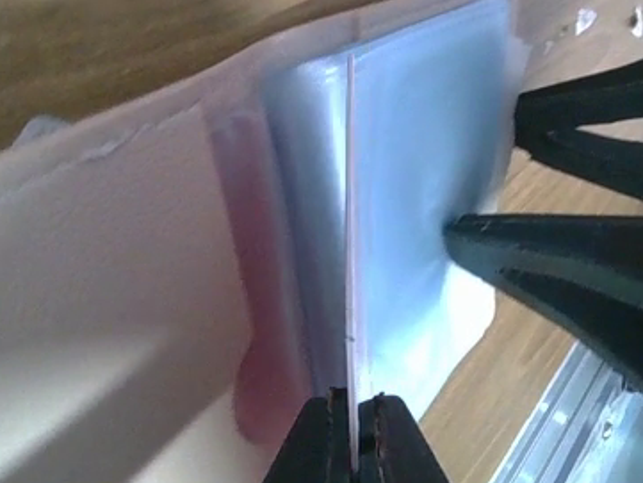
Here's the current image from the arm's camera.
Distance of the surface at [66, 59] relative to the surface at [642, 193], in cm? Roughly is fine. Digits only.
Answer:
15
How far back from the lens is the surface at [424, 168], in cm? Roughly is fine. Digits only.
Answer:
15
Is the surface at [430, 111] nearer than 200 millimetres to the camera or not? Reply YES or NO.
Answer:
YES
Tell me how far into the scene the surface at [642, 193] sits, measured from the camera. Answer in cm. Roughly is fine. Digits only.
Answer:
18
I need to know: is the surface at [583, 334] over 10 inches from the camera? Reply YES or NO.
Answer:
NO
